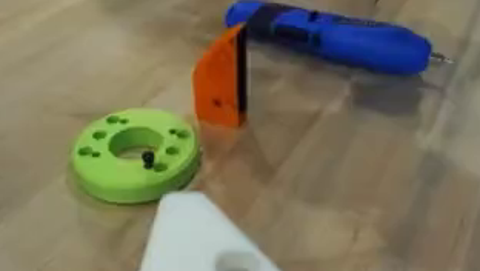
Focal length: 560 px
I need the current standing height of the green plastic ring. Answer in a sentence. I'd say 1.1 inches.
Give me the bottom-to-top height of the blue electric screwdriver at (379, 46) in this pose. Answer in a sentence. It stands 1.7 inches high.
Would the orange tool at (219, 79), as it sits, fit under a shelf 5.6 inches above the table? Yes.
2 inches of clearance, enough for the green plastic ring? No.
